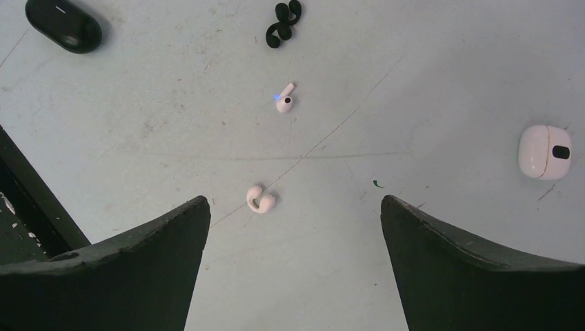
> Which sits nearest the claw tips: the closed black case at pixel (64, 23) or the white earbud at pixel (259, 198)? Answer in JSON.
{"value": "white earbud"}
